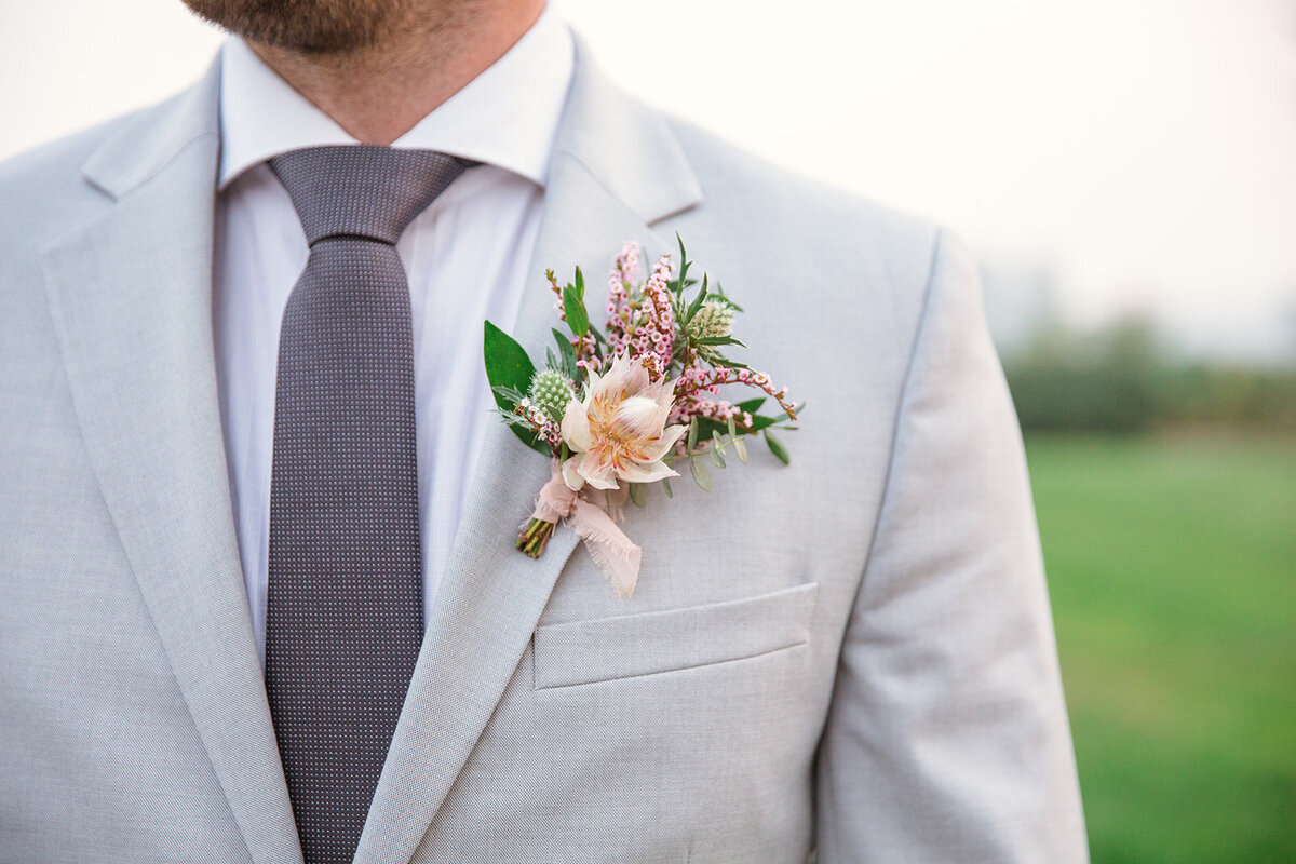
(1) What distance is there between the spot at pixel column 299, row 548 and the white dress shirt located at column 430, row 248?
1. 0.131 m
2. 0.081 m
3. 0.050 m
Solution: 1.
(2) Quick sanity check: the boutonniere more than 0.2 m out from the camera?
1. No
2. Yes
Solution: 2.
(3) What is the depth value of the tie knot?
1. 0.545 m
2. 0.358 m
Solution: 1.
